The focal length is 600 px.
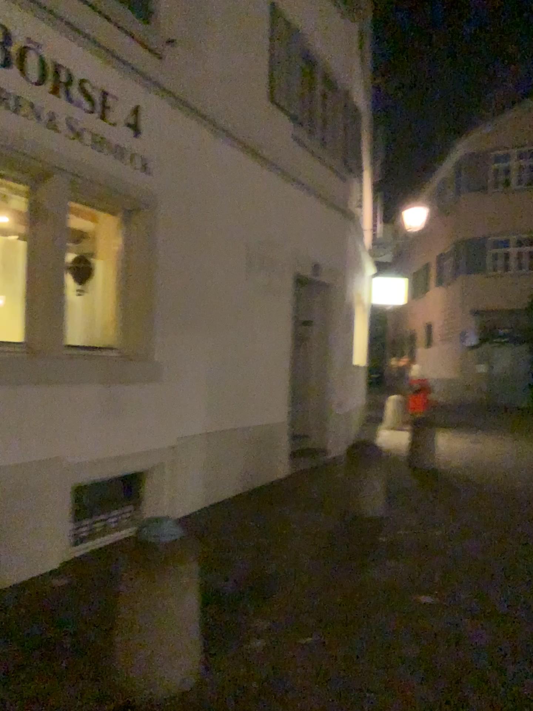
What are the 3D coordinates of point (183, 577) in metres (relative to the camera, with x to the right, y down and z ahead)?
(-0.36, 1.02, 2.63)

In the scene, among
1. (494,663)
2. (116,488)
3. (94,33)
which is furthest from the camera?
(116,488)

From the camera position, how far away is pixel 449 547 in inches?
185

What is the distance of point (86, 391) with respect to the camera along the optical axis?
4152mm

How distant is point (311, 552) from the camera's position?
14.4ft

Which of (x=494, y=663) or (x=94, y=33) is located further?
(x=94, y=33)

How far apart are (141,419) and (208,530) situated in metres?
1.06

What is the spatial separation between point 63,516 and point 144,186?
251 centimetres

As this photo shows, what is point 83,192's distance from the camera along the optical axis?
4.20 metres

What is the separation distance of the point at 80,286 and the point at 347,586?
113 inches

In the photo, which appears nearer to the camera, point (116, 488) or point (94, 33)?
point (94, 33)

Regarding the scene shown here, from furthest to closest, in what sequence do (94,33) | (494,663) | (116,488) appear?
(116,488), (94,33), (494,663)

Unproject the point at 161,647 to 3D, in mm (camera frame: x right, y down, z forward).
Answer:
(-445, 1275, 2537)

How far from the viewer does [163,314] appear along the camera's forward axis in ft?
16.0

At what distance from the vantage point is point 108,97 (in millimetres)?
4289

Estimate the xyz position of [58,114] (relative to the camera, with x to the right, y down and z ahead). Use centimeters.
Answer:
(-136, -153, 390)

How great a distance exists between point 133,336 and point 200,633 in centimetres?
249

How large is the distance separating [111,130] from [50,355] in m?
1.69

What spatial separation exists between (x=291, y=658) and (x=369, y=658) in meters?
0.39

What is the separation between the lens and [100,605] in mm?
3375

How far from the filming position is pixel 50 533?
3.88 metres

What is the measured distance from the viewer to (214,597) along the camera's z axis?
3.60m
